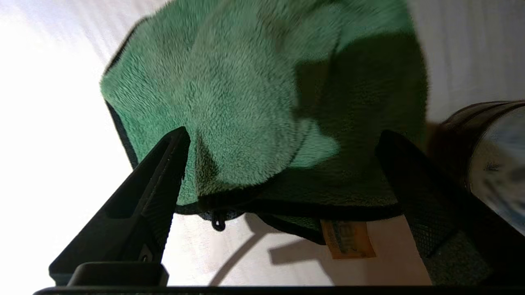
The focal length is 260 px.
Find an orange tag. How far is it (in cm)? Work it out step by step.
Pixel: (347, 244)
Opposite edges: (324, 240), (369, 238)
Span in pixels = sqrt((369 - 324)^2 + (240 - 238)^2) = 45 px
True span ≈ 2.9 cm
Distance from the camera = focal length * true span / span in pixels = 260 * 2.9 / 45 = 16.8 cm
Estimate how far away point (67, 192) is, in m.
0.185
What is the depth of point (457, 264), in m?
0.072
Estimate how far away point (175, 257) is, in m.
0.192
